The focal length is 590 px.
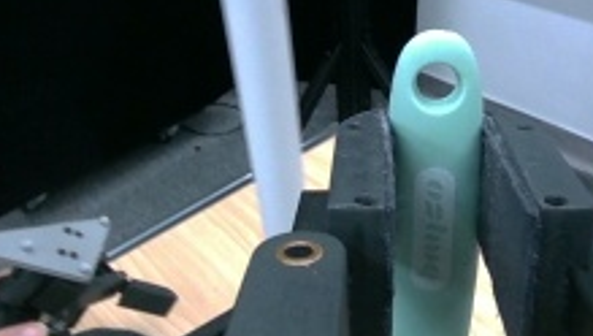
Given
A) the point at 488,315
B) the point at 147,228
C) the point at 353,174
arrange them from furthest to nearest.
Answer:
the point at 147,228, the point at 488,315, the point at 353,174

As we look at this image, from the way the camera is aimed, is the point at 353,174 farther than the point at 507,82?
No

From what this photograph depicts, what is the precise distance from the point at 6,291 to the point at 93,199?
4.538 ft

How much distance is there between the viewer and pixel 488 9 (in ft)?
5.33

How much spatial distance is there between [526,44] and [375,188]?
65.80 inches

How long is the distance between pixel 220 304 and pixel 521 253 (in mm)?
499

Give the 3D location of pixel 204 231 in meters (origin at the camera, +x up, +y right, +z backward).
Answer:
(-0.065, -0.092, -0.640)

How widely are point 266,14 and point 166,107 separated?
5.143 feet

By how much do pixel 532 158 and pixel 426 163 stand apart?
0.077ft

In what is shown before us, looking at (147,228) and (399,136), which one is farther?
(147,228)

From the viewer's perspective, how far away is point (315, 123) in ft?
6.72

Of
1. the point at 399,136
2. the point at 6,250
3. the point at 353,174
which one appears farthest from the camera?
the point at 6,250

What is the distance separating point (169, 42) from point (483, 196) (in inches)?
61.96

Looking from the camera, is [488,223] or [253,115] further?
[253,115]

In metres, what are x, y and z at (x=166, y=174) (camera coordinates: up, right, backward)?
(-0.016, -0.364, -1.776)

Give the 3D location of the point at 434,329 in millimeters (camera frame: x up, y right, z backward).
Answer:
(-37, 32, -134)

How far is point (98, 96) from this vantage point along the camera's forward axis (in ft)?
5.06

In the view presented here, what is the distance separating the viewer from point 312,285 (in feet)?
0.21

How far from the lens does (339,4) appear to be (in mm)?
1612

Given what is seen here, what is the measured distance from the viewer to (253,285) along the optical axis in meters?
0.07

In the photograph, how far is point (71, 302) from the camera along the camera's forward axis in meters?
0.43

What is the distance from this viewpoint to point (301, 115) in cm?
166.4

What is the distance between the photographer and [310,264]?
0.07 meters
